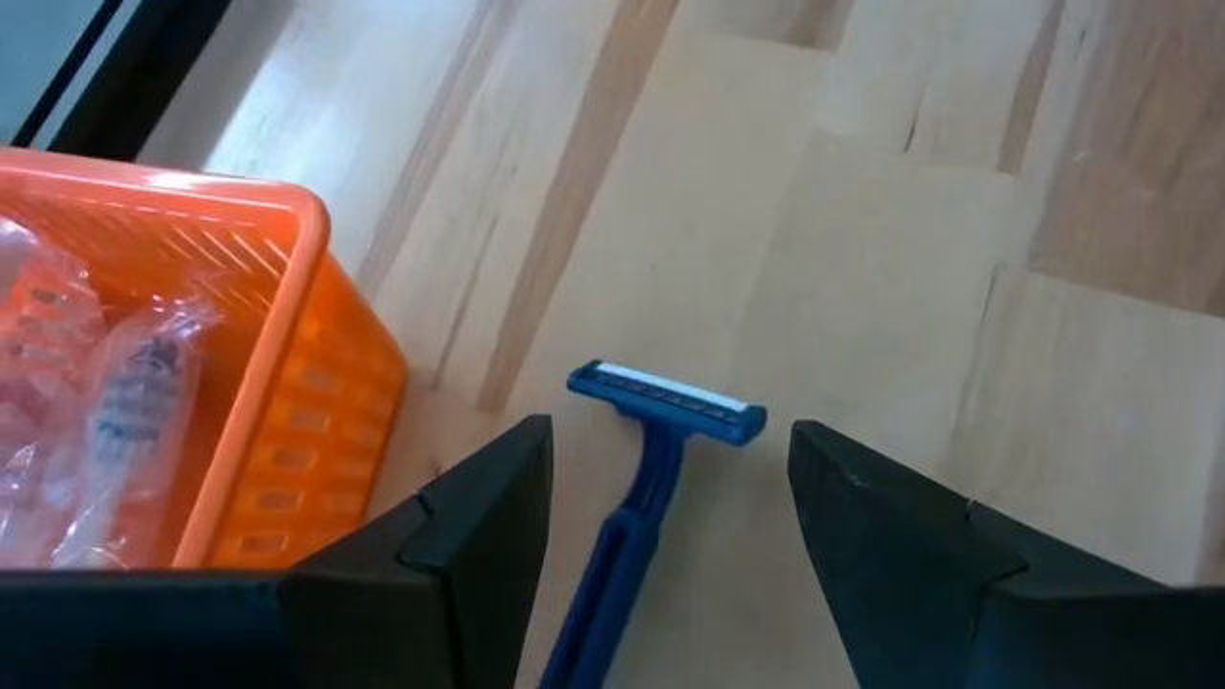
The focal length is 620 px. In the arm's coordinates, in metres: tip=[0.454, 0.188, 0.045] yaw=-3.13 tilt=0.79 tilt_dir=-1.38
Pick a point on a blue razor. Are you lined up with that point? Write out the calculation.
Blue razor: at (642, 502)
Spot straight below the gripper: (684, 483)
Error right in the image ~ -0.009 m
Error up in the image ~ -0.004 m
Image right, in the arm's axes = (cos(yaw), sin(yaw)) = (cos(-3.13), sin(-3.13)) = (-1.000, -0.012)
Image up, in the arm's axes = (-sin(yaw), cos(yaw)) = (0.012, -1.000)
Move = error right * image right + error up * image up = -0.009 * (-1.000, -0.012) + (-0.004) * (0.012, -1.000) = (0.009, 0.004) m
Goal = tip + move = (0.454, 0.188) + (0.009, 0.004) = (0.463, 0.192) m
Length of the move = sqrt(0.009**2 + 0.004**2) = 0.010 m
Lined up (within 0.02 m)? 0.010 < 0.02, so yes
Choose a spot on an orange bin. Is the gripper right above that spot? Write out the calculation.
Orange bin: at (182, 364)
Spot straight below the gripper: (684, 483)
Error right in the image ~ -0.117 m
Error up in the image ~ 0.029 m
Image right, in the arm's axes = (cos(yaw), sin(yaw)) = (cos(-3.13), sin(-3.13)) = (-1.000, -0.012)
Image up, in the arm's axes = (-sin(yaw), cos(yaw)) = (0.012, -1.000)
Move = error right * image right + error up * image up = -0.117 * (-1.000, -0.012) + 0.029 * (0.012, -1.000) = (0.117, -0.028) m
Goal = tip + move = (0.454, 0.188) + (0.117, -0.028) = (0.571, 0.160) m
Length of the move = sqrt(0.117**2 + (-0.028)**2) = 0.120 m
Lined up (within 0.02 m)? 0.120 >= 0.02, so no
